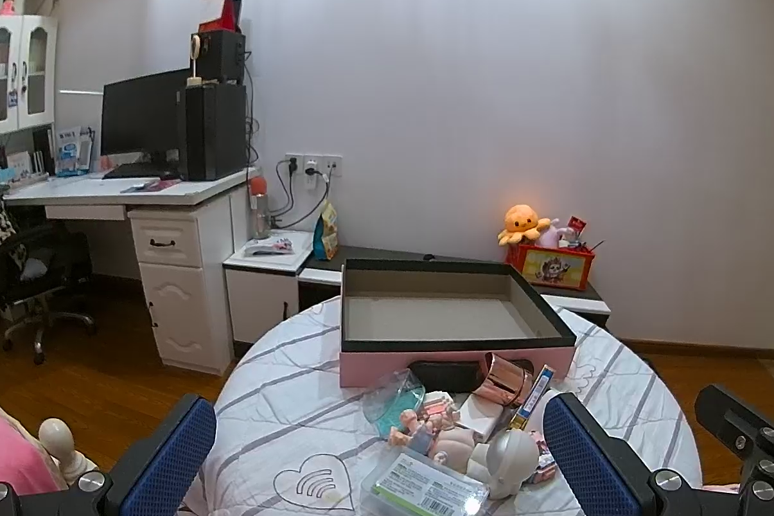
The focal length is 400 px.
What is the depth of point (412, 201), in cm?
161.6
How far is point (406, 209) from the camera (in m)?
1.632
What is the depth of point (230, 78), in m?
1.309
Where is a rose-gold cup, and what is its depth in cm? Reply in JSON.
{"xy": [508, 385], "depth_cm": 37.2}
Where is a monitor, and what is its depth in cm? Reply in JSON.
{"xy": [140, 106], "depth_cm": 141.3}
